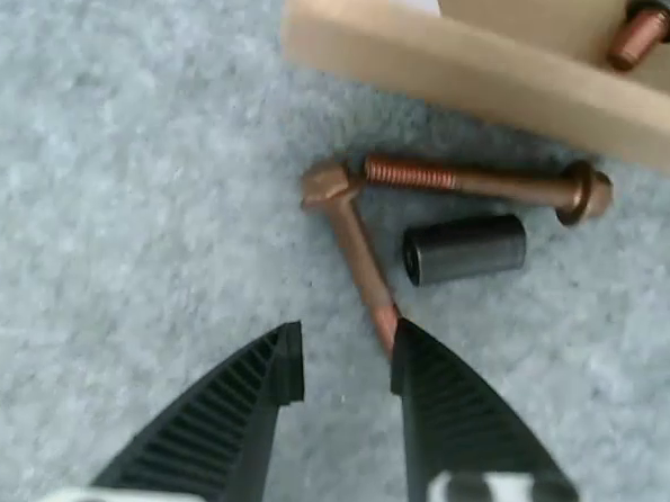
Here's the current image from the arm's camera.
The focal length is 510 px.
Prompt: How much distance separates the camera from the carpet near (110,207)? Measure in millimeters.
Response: I'd estimate 151 millimeters.

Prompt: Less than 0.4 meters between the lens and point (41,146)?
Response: yes

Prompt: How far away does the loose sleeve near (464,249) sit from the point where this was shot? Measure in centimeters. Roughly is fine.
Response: Roughly 15 centimeters from the viewpoint.

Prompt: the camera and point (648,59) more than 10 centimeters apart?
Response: yes

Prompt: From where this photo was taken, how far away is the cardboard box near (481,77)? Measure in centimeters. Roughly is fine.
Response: Depth: 10 centimeters.

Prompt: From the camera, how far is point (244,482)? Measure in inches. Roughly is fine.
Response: I'd estimate 4 inches.

